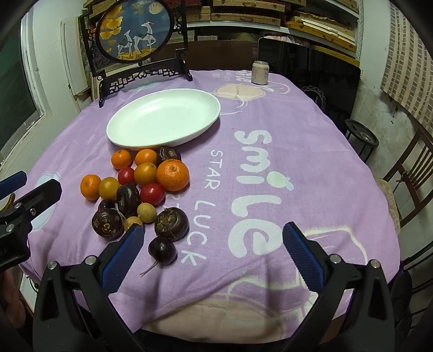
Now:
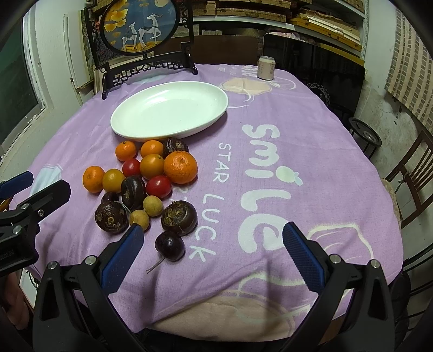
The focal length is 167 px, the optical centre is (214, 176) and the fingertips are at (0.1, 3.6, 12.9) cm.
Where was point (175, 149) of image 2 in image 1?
[168, 157]
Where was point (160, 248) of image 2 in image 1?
[153, 253]
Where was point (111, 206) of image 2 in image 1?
[107, 213]
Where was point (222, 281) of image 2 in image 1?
[211, 284]
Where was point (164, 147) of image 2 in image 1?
[158, 155]
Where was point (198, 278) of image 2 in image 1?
[189, 281]
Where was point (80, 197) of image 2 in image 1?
[77, 204]
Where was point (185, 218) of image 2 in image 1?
[176, 224]
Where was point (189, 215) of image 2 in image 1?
[181, 221]
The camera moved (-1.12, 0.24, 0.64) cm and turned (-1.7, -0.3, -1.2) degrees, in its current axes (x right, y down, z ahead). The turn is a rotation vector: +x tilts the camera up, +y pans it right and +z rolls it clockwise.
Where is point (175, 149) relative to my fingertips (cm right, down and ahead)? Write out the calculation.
In image 1: (168, 157)
Lens distortion: small
Corrected for the turn = (168, 157) rotated by (1.7, 0.3, 1.2) degrees = (169, 151)
Shift in x = 169 − 175 = -6 px, too small to triangulate
Depth by eye ≈ 23.8 cm
Right of the camera ≈ -5.7 cm
Down from the camera ≈ -4.0 cm
From the fingertips = (right, down, depth) − fingertips = (-5.7, -4.0, 23.8) − (0.1, 3.6, 12.9) = (-5.8, -7.6, 10.9) cm
Would the fingertips close on that exact spot? no
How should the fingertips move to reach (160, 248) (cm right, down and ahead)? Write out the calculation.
In image 1: (153, 253)
Lens distortion: too large to triangulate
Depth by eye ≈ 14.4 cm
Right of the camera ≈ -5.2 cm
Down from the camera ≈ 7.0 cm
From the fingertips = (right, down, depth) − fingertips = (-5.2, 7.0, 14.4) − (0.1, 3.6, 12.9) = (-5.3, 3.4, 1.5) cm
Would the fingertips close on that exact spot? no
